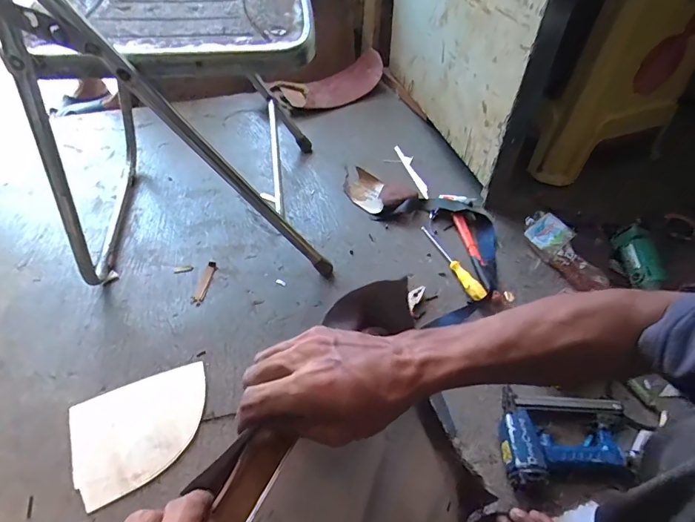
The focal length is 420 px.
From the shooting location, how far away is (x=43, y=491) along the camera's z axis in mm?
564

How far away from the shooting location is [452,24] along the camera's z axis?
840mm

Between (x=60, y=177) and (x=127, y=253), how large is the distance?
290mm

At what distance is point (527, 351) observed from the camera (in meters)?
0.319

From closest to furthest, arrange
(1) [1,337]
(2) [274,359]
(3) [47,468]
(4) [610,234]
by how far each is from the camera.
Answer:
(2) [274,359]
(3) [47,468]
(1) [1,337]
(4) [610,234]

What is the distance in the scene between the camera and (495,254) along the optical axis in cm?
84.1

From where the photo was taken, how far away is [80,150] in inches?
39.81

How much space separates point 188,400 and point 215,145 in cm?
63.6

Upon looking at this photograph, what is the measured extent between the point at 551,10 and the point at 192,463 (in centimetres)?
86.1

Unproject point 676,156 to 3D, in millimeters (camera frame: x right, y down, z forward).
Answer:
(815, -259, 1028)

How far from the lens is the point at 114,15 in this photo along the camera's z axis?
54.6cm

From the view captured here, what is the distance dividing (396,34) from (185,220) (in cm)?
70.9

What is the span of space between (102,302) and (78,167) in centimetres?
42.6

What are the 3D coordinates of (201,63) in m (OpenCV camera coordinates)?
(-0.177, -0.239, 0.503)

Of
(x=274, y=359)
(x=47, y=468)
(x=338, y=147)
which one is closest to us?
(x=274, y=359)

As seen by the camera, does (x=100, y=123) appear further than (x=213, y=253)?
Yes

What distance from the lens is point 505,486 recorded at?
590 millimetres

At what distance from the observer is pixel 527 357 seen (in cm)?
32.0

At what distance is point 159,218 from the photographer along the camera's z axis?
2.908 feet

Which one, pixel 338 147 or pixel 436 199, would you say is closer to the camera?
pixel 436 199

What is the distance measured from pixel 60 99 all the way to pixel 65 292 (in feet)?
2.581

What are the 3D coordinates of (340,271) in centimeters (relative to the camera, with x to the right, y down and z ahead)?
(-1.4, 2.0, 81.5)

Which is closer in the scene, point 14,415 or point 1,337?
point 14,415
